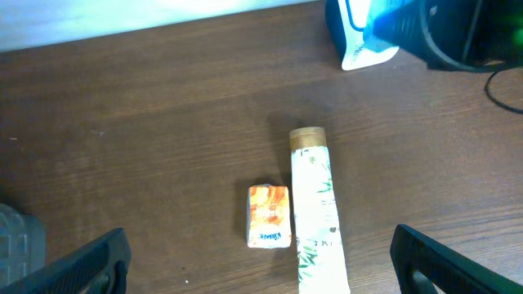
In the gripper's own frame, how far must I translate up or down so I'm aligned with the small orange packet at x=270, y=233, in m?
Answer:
0.172 metres down
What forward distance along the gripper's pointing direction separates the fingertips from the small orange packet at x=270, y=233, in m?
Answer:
0.181 metres
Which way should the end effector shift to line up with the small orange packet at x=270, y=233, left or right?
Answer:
Right
